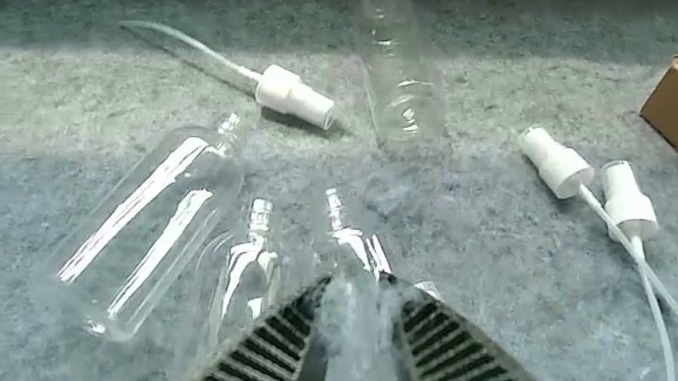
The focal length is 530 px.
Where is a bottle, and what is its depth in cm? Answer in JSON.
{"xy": [110, 271], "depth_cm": 22.7}
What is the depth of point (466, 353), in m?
0.100
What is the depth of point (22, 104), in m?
0.276
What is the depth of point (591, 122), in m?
0.331
